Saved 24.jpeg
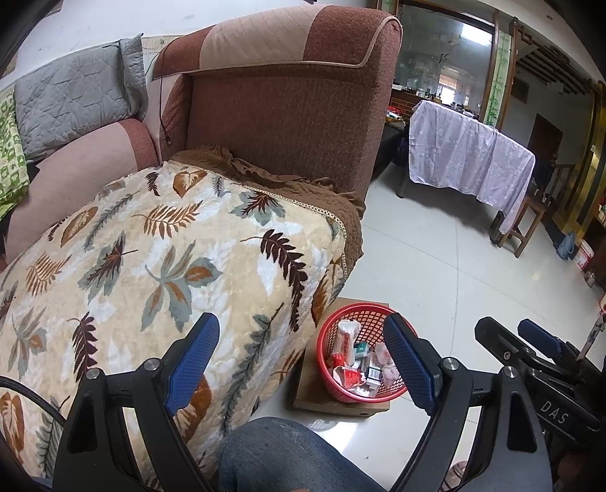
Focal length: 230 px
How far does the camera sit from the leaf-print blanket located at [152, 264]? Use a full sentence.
The photo places the leaf-print blanket located at [152, 264] at a depth of 344 millimetres.
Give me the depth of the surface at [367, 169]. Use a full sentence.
The z-distance from the camera to the surface at [367, 169] is 611 millimetres.
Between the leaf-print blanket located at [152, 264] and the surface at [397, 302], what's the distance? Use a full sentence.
A string stretched from the leaf-print blanket located at [152, 264] to the surface at [397, 302] would measure 853 millimetres.
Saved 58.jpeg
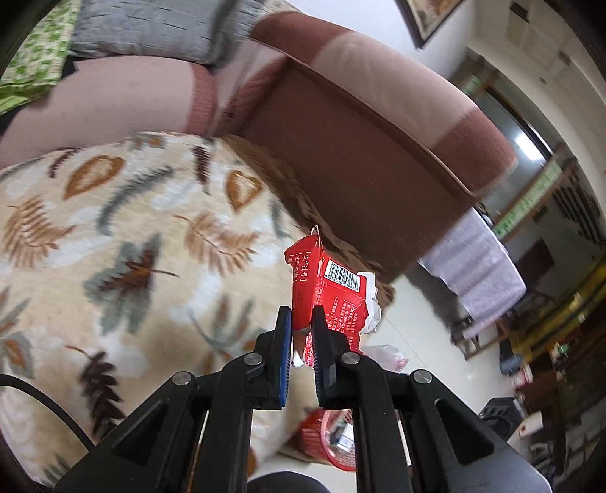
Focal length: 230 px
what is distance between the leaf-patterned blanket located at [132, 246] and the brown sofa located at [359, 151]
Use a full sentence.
Taking depth into account, the leaf-patterned blanket located at [132, 246] and the brown sofa located at [359, 151] are 556 millimetres apart.
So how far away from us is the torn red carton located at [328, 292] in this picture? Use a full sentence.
Relative to the camera, the torn red carton located at [328, 292] sits at a depth of 153 millimetres.
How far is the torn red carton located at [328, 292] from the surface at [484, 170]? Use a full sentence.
distance from the torn red carton located at [328, 292] to the surface at [484, 170] is roughly 484 millimetres
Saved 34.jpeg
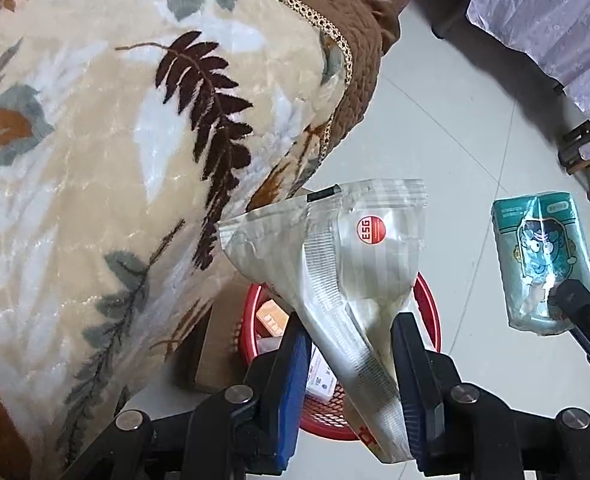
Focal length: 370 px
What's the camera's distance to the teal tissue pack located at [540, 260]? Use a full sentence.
The teal tissue pack located at [540, 260] has a depth from the camera of 169 millimetres.
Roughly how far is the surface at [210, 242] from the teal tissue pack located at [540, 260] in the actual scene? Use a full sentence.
Measured point to point, the surface at [210, 242] and the teal tissue pack located at [540, 260] are 236 millimetres apart.
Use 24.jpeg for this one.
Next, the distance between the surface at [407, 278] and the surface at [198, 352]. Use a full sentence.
The distance separating the surface at [407, 278] and the surface at [198, 352] is roughly 1033 millimetres.
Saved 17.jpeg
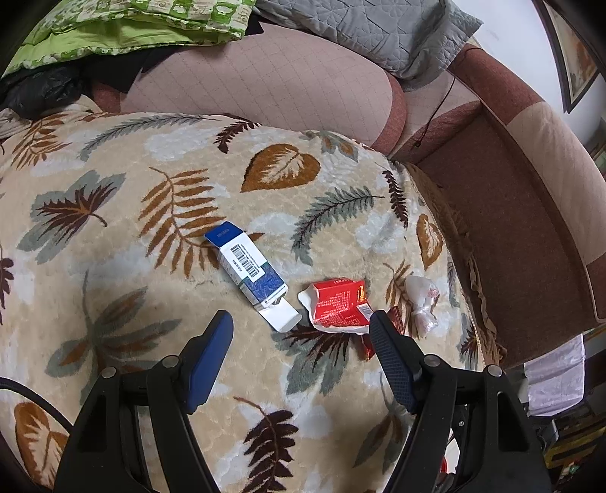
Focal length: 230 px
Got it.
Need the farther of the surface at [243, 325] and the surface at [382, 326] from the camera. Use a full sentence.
Of the surface at [243, 325] and the surface at [382, 326], the more distant from the viewpoint is the surface at [243, 325].
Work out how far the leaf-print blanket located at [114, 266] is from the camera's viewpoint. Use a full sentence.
The z-distance from the camera to the leaf-print blanket located at [114, 266] is 183 millimetres.
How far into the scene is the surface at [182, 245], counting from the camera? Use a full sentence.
The photo places the surface at [182, 245] at a depth of 238 millimetres.
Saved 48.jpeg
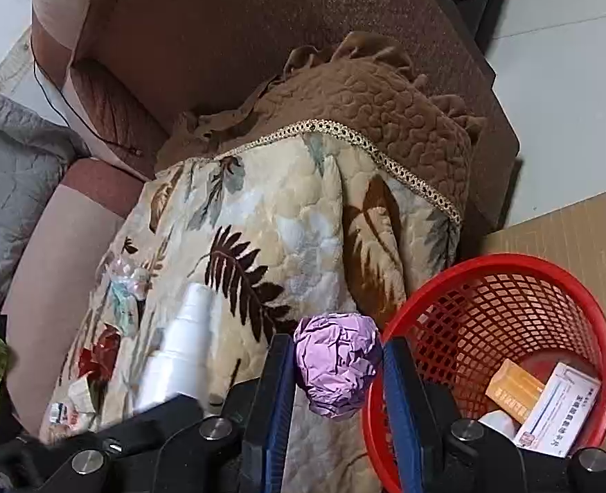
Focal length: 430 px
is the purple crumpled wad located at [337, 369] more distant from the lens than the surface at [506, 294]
No.
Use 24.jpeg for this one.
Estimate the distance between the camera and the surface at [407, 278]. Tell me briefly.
The depth of the surface at [407, 278] is 976 millimetres.
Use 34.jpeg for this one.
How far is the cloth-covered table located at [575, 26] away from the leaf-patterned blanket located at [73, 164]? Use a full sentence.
A straight line from the cloth-covered table located at [575, 26] to the leaf-patterned blanket located at [73, 164] would be 1612 millimetres long.
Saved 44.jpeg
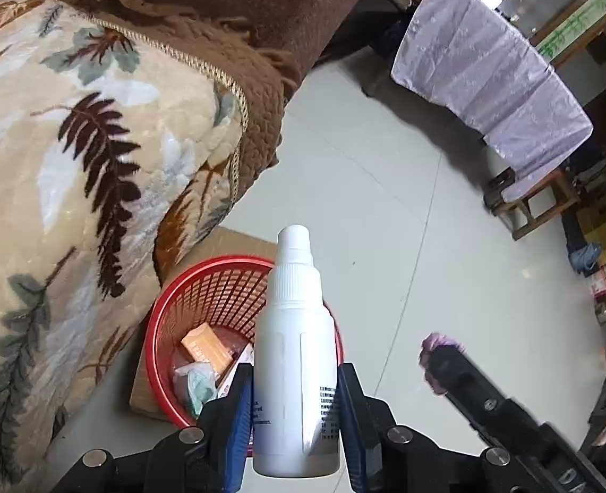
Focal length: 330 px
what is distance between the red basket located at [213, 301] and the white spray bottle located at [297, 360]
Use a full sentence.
The real-world distance between the red basket located at [213, 301] and the white spray bottle located at [297, 360] is approximately 319 millimetres.
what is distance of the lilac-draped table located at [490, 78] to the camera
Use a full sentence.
The range from the camera to the lilac-draped table located at [490, 78] is 1137 millimetres.
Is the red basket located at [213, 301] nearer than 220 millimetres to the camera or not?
No.
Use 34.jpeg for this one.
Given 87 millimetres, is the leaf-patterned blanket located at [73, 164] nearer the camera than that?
No.
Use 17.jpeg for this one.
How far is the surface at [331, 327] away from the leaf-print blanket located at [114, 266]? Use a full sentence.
The leaf-print blanket located at [114, 266] lies at a distance from the surface at [331, 327] of about 244 millimetres.
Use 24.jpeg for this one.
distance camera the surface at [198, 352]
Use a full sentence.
The camera sees the surface at [198, 352] at a depth of 91 millimetres.
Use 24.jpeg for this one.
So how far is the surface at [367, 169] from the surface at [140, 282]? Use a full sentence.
Measured in 3D, the distance from the surface at [367, 169] to the surface at [140, 282] is 607 millimetres.
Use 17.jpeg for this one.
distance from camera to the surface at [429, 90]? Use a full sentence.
The distance from the camera to the surface at [429, 90] is 501 millimetres.
